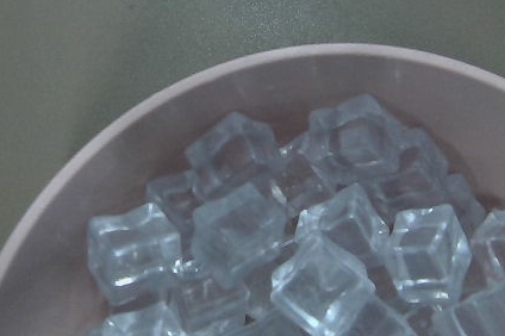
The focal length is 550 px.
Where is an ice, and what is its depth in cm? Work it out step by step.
Pixel: (429, 260)
Edge pixels: (428, 209), (428, 303)
Size in the image = 303 - 209 = 94 px
Real size ≈ 3.0 cm
Depth = focal length · real size / size in the image = 550 · 3.0 / 94 = 17.6 cm
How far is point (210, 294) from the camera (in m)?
0.176
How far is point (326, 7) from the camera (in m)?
0.261
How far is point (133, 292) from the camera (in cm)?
17.4
